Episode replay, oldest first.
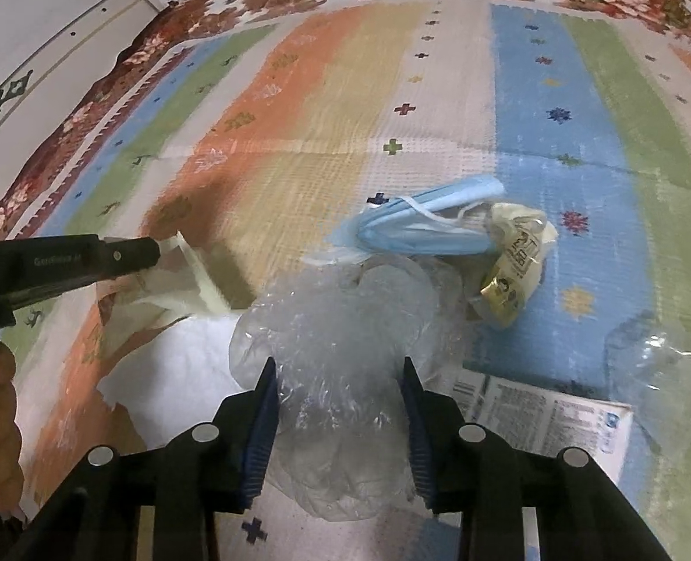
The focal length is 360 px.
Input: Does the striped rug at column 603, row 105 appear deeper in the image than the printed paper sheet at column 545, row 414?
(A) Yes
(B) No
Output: A
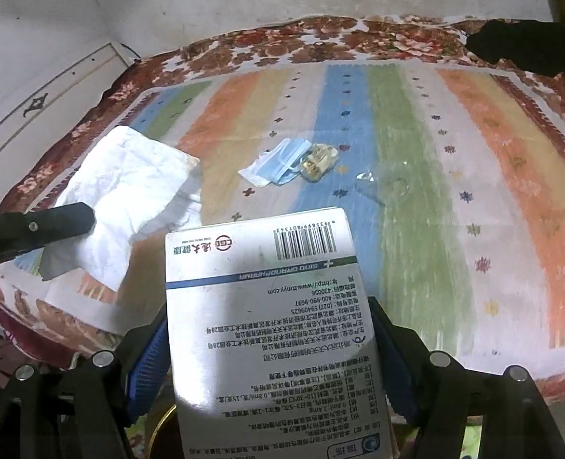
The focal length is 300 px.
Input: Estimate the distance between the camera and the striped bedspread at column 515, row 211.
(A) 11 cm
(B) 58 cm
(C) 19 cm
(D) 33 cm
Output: D
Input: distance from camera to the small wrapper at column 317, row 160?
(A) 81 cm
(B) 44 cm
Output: B
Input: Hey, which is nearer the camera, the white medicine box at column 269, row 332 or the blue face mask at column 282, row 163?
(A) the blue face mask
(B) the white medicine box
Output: B
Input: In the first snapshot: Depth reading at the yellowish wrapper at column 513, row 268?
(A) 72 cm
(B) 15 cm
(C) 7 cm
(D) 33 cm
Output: B
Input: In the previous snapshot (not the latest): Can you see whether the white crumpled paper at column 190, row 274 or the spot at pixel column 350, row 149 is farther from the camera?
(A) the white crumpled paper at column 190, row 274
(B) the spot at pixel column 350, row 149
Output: B
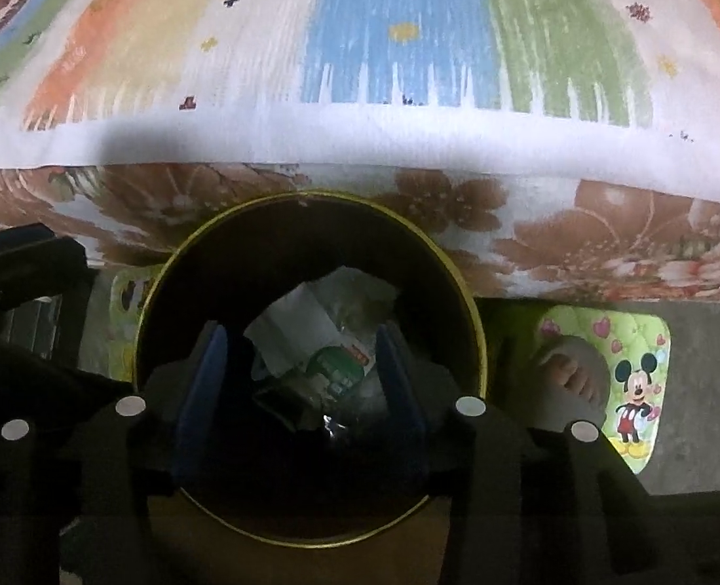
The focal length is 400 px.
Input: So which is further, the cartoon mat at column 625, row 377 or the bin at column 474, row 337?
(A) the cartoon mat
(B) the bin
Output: A
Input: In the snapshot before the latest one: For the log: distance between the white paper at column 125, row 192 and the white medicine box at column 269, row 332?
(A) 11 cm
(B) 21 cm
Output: A
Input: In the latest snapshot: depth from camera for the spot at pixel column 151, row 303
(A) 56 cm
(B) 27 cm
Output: B
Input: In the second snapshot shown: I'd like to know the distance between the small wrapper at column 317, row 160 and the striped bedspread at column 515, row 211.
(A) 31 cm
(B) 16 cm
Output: A
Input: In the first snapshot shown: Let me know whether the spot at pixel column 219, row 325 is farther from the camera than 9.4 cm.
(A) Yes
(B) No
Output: A
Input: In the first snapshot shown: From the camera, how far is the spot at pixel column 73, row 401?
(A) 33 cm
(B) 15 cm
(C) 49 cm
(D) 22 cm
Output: D
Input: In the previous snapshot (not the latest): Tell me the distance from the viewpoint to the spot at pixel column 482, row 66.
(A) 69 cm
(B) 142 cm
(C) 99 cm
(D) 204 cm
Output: A
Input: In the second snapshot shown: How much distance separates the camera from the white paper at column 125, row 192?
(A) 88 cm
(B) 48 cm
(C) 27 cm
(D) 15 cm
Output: D
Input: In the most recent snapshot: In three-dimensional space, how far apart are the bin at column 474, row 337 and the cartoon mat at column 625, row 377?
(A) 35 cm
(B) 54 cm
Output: A
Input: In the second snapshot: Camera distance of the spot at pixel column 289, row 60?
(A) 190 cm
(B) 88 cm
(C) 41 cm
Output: B
